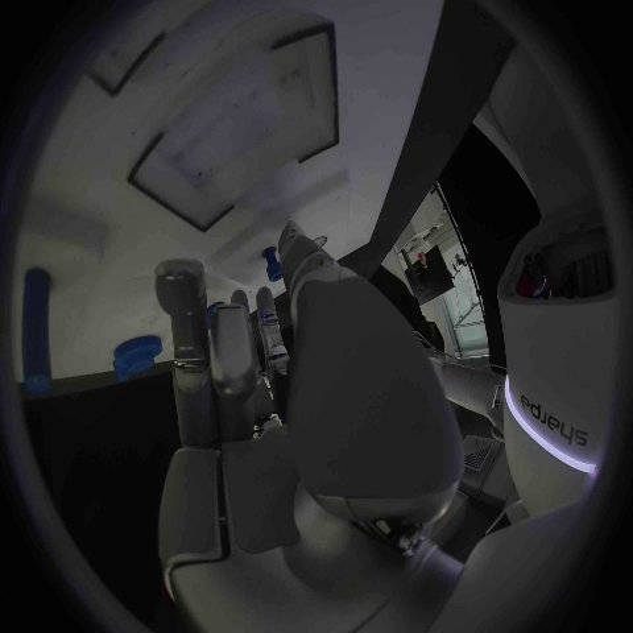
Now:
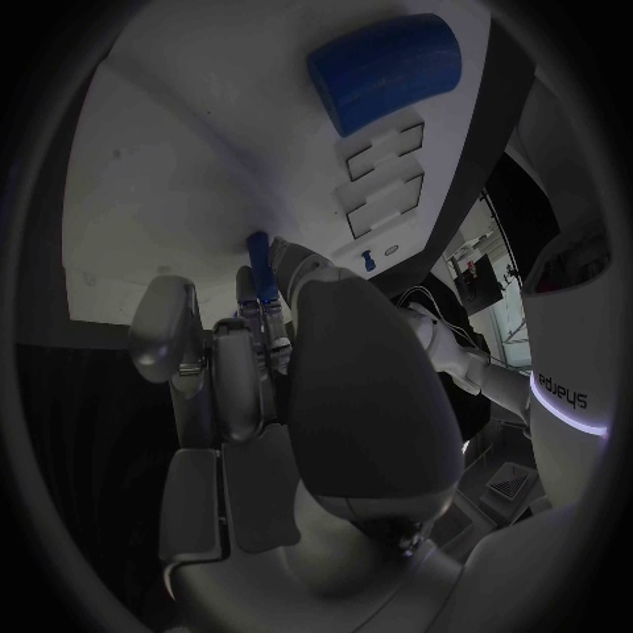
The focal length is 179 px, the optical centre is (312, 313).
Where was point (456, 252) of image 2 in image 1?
[407, 244]
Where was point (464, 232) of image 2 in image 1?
[415, 225]
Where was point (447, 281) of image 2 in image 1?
[398, 273]
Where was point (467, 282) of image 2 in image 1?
[418, 273]
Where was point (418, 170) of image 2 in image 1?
[323, 39]
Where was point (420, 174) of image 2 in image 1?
[329, 51]
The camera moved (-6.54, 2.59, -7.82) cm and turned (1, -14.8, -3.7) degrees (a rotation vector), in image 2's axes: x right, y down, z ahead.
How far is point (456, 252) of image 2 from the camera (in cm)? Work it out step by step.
In image 1: (407, 244)
Lens distortion: too large to triangulate
Depth ≈ 119.8 cm
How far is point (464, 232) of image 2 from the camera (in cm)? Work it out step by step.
In image 1: (415, 225)
Lens distortion: too large to triangulate
Depth ≈ 107.1 cm
